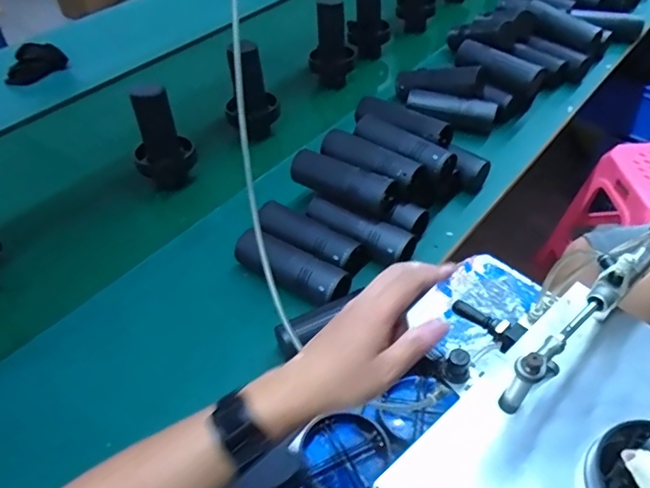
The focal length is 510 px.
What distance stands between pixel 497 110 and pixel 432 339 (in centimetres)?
66.6

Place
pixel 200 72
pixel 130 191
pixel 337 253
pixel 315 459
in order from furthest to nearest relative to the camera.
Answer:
pixel 200 72
pixel 130 191
pixel 337 253
pixel 315 459

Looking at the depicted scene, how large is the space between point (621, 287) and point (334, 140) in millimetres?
479

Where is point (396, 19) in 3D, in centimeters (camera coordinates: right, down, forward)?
(18.1, -56.3, 131.9)

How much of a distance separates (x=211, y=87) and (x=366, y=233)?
21.83 inches

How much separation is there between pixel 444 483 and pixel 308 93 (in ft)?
2.953

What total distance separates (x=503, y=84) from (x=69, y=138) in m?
0.878

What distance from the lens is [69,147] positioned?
1090 millimetres

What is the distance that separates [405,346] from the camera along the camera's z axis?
0.393 m

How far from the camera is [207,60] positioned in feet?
3.781

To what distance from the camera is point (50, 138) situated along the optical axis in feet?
3.474

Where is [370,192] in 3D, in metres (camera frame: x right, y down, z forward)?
(0.064, -0.071, 0.712)

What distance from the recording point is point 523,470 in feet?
1.278

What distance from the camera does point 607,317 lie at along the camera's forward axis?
0.488m

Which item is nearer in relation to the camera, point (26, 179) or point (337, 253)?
point (337, 253)

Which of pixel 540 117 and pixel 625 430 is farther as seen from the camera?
pixel 540 117

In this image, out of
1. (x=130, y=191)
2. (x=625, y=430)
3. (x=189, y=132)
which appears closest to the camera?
(x=625, y=430)

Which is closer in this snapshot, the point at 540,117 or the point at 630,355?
the point at 630,355

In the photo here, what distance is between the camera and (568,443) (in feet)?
1.321

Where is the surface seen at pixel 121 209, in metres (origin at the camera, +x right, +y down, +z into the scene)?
(-0.332, -0.055, 0.842)

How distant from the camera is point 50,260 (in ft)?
2.528

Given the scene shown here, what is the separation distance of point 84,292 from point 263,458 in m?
0.530

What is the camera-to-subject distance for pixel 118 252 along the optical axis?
81.1 cm
